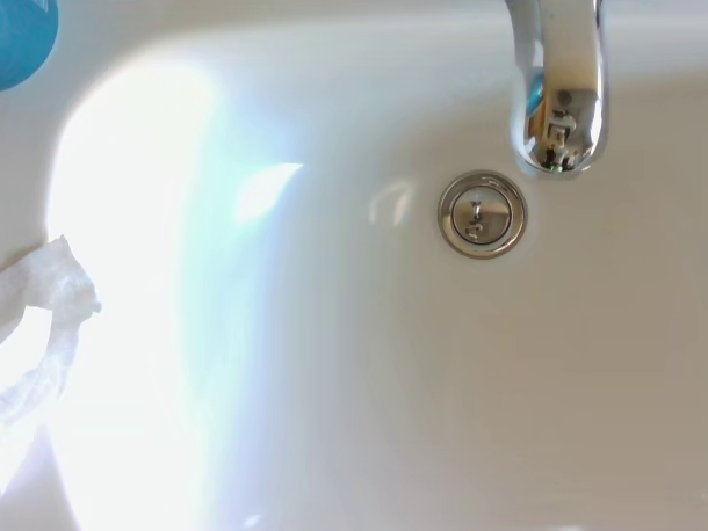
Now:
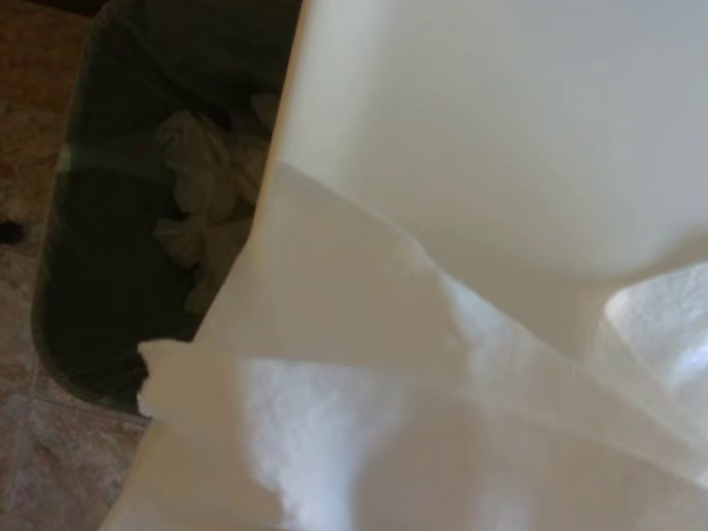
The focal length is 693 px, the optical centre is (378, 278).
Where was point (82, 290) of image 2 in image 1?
out of view
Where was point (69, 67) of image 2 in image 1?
out of view
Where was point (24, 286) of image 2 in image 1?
out of view
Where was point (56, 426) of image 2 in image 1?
out of view
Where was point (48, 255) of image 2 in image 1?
out of view
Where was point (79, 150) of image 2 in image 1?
out of view
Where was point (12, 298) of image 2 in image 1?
out of view
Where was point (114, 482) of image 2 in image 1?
out of view
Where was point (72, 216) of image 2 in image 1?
out of view
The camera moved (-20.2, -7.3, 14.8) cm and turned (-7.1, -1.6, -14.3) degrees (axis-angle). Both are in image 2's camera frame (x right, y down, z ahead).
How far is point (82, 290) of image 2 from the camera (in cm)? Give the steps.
Same point in image 1: out of view, so can't triangulate
Depth by eye ≈ 65.9 cm
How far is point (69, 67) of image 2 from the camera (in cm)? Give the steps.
Same point in image 1: out of view, so can't triangulate
Depth by eye ≈ 99.4 cm
